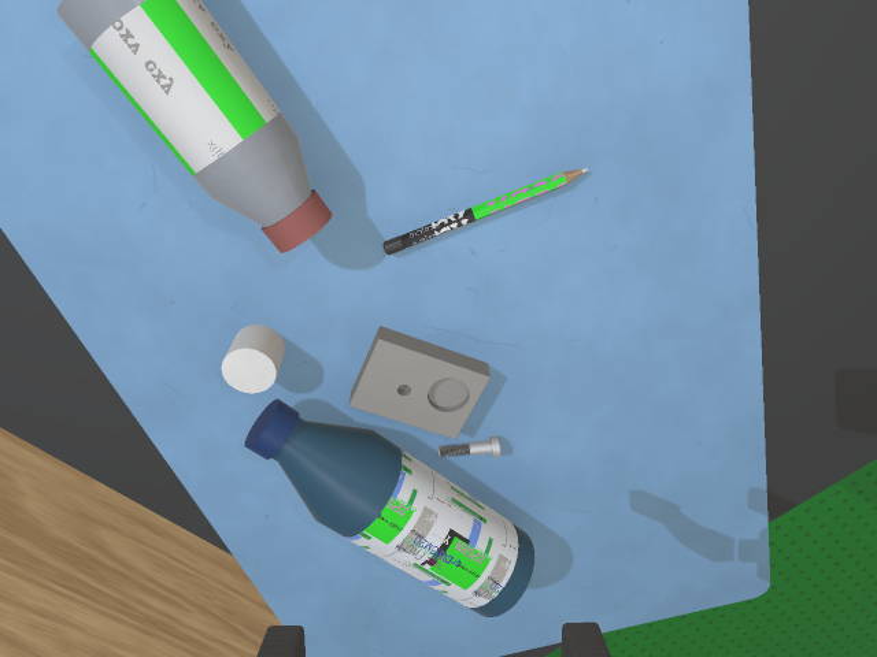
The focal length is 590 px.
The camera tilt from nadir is 29 degrees.
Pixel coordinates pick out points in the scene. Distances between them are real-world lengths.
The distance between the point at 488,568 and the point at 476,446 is 7.0 cm.
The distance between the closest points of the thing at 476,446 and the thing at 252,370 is 10.8 cm.
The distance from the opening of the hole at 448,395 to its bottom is 0.5 cm.
